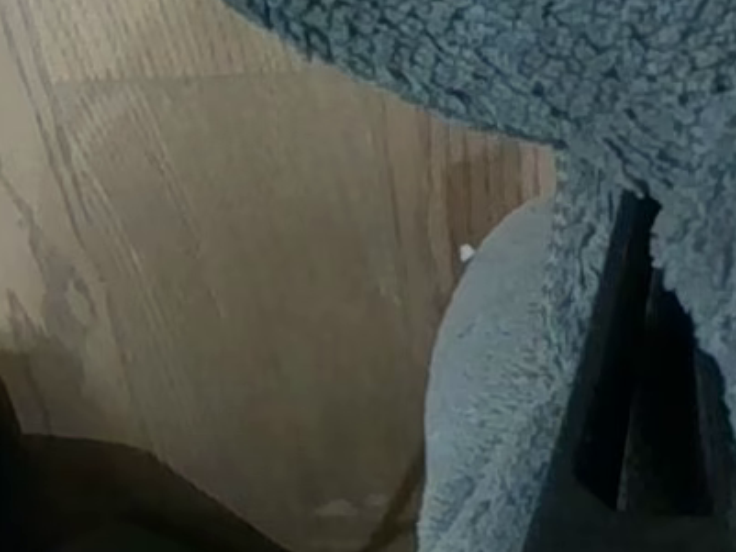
Between the spot at pixel [54, 494] and the spot at pixel [307, 92], the lens is nearest to the spot at pixel [307, 92].
Between the spot at pixel [57, 380] and the spot at pixel [467, 195], the lens is nearest to the spot at pixel [467, 195].
The spot at pixel [114, 125] sits 21.0 in from the camera.
The spot at pixel [155, 156] and the spot at pixel [57, 380] are 5.1 in apart.
In this image, the depth of the spot at pixel [155, 156] is roughly 21.1 in.
